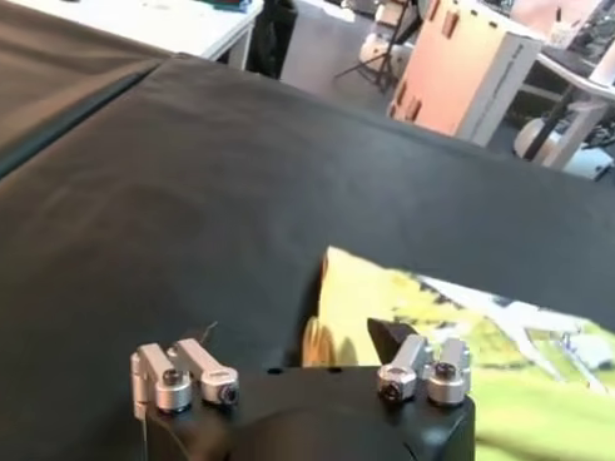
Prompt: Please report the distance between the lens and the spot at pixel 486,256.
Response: 41.3 centimeters

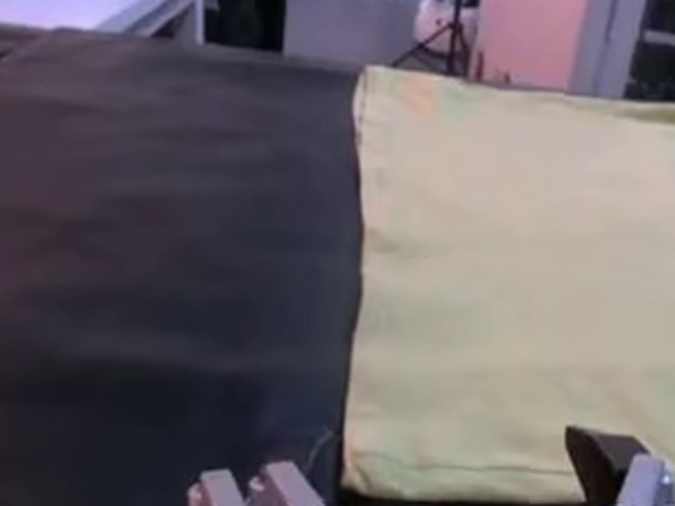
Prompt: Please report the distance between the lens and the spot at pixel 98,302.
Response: 32.0 centimeters

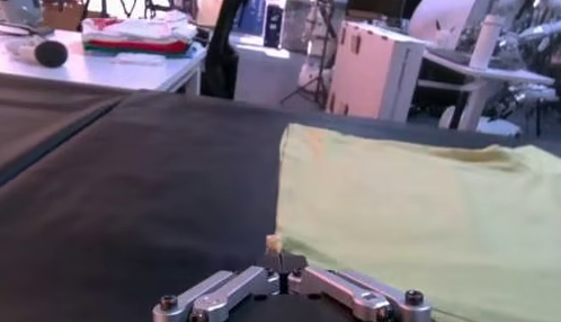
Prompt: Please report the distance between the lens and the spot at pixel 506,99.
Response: 222.8 centimeters

